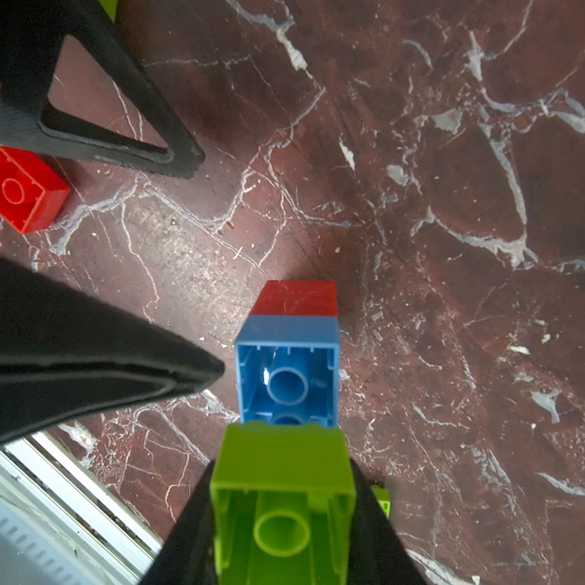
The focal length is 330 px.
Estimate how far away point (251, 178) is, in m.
0.183
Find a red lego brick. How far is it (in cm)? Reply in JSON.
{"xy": [25, 191], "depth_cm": 18.0}
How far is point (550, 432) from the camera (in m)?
0.203
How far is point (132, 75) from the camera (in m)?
0.121
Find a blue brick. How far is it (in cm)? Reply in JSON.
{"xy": [285, 348], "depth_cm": 10.6}
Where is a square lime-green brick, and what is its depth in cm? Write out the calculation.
Location: (282, 486)
Opposite edges: (212, 503), (355, 503)
Size in pixels = 355 − 212 = 143 px
Real size ≈ 3.2 cm
Distance = focal length × real size / size in pixels = 330 × 3.2 / 143 = 7.4 cm
